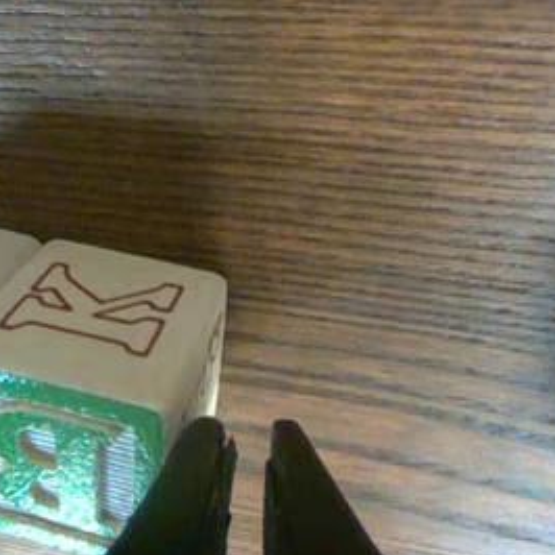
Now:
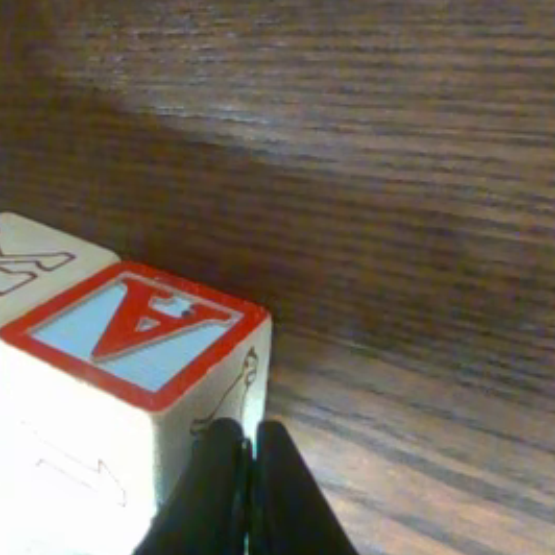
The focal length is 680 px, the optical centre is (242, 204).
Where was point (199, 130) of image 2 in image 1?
[291, 126]
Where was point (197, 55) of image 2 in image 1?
[297, 43]
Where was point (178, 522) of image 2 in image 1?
on the gripper
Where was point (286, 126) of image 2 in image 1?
[403, 122]
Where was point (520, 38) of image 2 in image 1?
out of view
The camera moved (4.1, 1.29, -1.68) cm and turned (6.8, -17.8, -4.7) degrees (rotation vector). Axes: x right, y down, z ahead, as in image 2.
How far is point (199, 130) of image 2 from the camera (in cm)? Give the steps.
In image 1: (291, 126)
Lens distortion: small
Corrected for the turn = (291, 126) rotated by (-6.8, 17.8, 4.7) degrees = (518, 219)
Shift in x = 518 - 199 = 319 px
Pixels from centre = 518 - 242 = 276 px
Depth = (focal length * move right - pixels from centre * move ahead) / shift = (680 * 4.1 - 276 * (-1.68)) / 319 = (2788 - (-463.68)) / 319 = 3251.68 / 319 = 10.2 cm
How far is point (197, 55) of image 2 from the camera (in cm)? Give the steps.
In image 1: (297, 43)
Lens distortion: small
Corrected for the turn = (297, 43) rotated by (-6.8, 17.8, 4.7) degrees = (530, 132)
Shift in x = 530 - 197 = 333 px
Pixels from centre = 530 - 242 = 288 px
Depth = (focal length * move right - pixels from centre * move ahead) / shift = (680 * 4.1 - 288 * (-1.68)) / 333 = (2788 - (-483.84)) / 333 = 3271.84 / 333 = 9.8 cm
